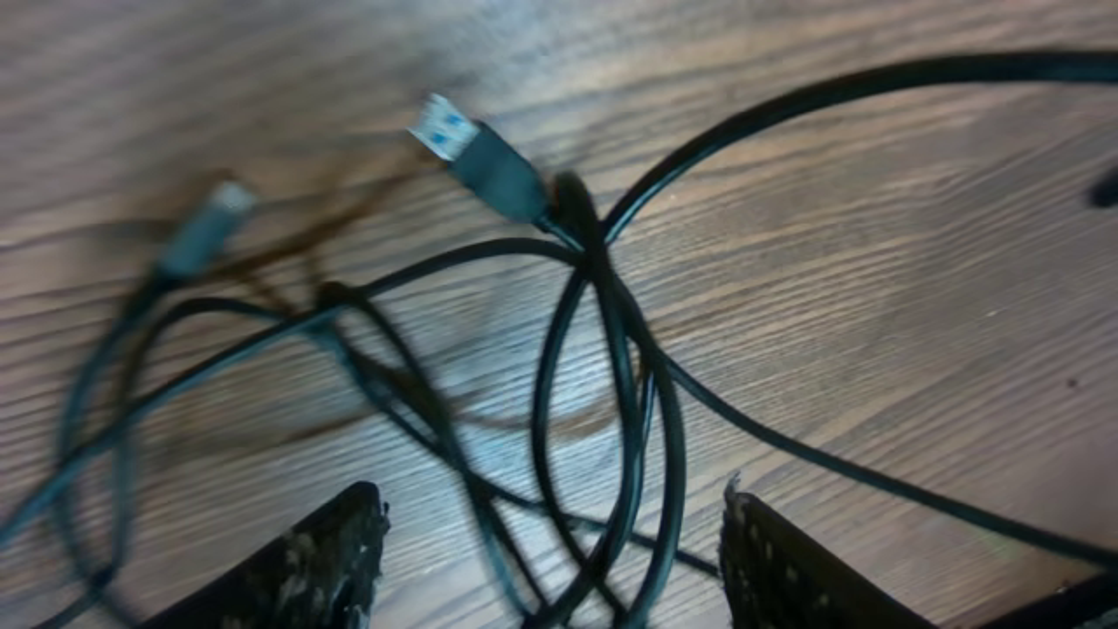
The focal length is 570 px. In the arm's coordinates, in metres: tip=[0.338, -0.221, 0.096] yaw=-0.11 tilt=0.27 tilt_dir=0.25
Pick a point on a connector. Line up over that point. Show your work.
Connector: pixel (491, 168)
Where the gripper would land: (482, 312)
Gap right in the picture: about 0.004 m
Gap up in the picture: about 0.047 m
Picture right, in the arm's axes = (cos(yaw), sin(yaw)) = (cos(-0.11), sin(-0.11)) = (0.994, -0.110)
Picture up, in the arm's axes = (-sin(yaw), cos(yaw)) = (0.110, 0.994)
Move = gap right * picture right + gap up * picture up = 0.004 * (0.994, -0.110) + 0.047 * (0.110, 0.994) = (0.009, 0.046) m
Target = tip + move = (0.338, -0.221) + (0.009, 0.046) = (0.347, -0.175) m
Distance to move = sqrt(0.009^2 + 0.046^2) = 0.047 m
Lined up to begin with (within 0.02 m)? 0.047 >= 0.02, so no
